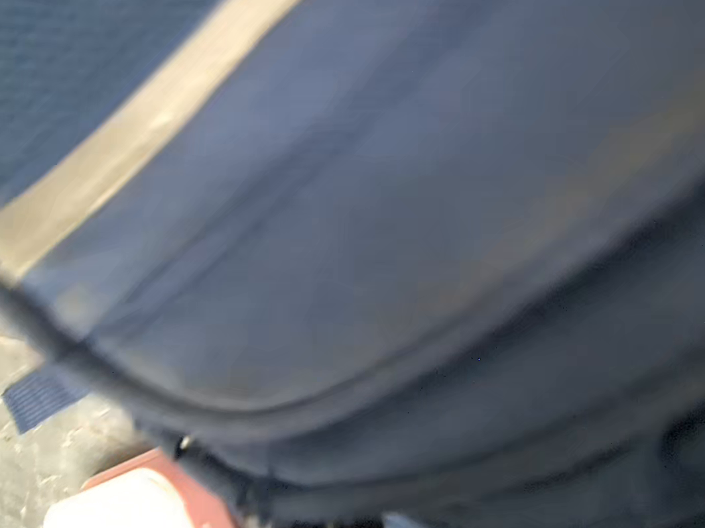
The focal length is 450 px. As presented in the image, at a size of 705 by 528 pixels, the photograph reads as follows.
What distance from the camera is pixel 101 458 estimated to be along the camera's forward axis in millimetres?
241

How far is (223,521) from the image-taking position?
0.691 feet

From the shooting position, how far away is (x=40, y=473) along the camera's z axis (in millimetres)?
255

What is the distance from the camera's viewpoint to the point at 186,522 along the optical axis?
194 millimetres

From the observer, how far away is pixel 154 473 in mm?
197

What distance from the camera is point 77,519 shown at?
210 millimetres

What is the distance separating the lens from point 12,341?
0.814 ft

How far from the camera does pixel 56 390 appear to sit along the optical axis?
0.794 feet

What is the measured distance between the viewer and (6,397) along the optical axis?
25.2cm
